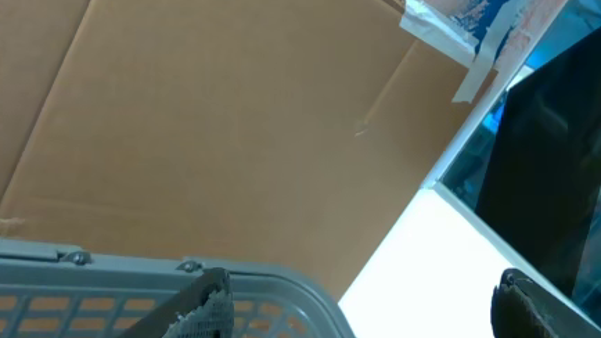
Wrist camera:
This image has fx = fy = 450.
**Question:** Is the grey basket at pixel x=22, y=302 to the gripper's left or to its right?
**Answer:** left

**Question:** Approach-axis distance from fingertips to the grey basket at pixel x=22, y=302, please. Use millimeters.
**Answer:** 187

